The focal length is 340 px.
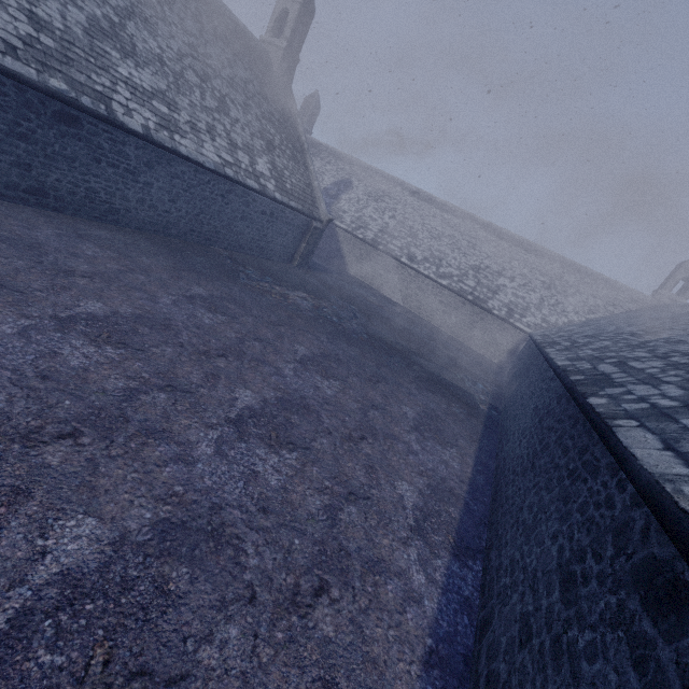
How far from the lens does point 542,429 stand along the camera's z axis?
7156 millimetres

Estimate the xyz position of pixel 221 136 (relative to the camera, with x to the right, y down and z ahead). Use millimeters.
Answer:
(-4707, -7955, 13156)

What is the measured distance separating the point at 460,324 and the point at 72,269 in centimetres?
2284

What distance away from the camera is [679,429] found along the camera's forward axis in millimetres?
3697

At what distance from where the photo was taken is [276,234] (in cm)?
1722

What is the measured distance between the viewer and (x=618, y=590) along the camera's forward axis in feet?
8.71

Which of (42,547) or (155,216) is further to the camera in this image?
(155,216)

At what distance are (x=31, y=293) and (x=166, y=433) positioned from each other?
12.5ft

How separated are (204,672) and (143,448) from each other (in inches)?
96.1

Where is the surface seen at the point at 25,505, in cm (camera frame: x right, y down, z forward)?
(-290, 146, 313)

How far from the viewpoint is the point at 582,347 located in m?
11.2

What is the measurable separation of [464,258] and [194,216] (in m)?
20.7

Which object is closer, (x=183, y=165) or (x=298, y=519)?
(x=298, y=519)

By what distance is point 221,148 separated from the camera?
13.0m

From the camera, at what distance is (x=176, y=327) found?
7195mm

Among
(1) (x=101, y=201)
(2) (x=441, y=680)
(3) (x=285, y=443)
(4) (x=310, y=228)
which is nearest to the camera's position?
(2) (x=441, y=680)

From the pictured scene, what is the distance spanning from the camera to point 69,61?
28.0ft

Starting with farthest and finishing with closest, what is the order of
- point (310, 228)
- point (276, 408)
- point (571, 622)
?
point (310, 228)
point (276, 408)
point (571, 622)

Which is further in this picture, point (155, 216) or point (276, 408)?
point (155, 216)

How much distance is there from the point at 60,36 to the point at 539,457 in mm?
14430

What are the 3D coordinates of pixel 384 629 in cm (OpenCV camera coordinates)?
(44, 309, 374)

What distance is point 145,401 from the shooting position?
498cm

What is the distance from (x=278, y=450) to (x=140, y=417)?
200 centimetres
